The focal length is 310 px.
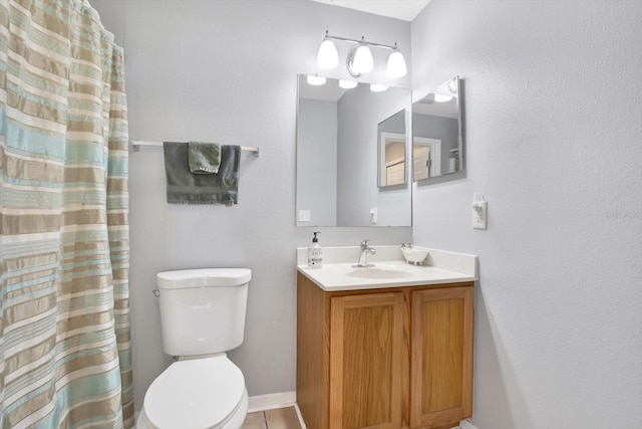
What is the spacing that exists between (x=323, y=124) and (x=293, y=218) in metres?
0.61

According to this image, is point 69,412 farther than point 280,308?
No

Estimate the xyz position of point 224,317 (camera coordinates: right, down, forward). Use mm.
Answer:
(-486, 518, 1546)

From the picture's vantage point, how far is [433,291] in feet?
4.78

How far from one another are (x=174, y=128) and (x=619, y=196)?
192 centimetres

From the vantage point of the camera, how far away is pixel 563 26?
43.5 inches

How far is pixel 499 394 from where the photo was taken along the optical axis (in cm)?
136

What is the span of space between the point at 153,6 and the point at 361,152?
4.62ft

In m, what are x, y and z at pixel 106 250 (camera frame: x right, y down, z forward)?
(-0.85, 0.14, 1.22)

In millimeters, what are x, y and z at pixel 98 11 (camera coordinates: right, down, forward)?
(-1159, -1057, 1607)

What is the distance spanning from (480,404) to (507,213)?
3.00 ft

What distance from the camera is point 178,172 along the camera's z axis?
166 cm

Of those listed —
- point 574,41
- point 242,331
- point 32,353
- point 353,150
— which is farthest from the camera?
point 353,150

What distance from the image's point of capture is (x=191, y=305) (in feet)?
4.96

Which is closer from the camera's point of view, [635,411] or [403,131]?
[635,411]

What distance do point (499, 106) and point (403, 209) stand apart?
2.74ft

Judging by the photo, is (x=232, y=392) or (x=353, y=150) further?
(x=353, y=150)

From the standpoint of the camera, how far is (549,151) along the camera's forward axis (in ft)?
3.78

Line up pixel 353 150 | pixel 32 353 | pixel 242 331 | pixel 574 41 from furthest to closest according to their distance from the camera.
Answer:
pixel 353 150 > pixel 242 331 > pixel 574 41 > pixel 32 353

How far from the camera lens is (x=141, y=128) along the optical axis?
5.42 ft

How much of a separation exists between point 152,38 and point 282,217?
1.19 metres

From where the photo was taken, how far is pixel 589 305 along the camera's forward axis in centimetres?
103

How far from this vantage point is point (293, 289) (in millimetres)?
1842
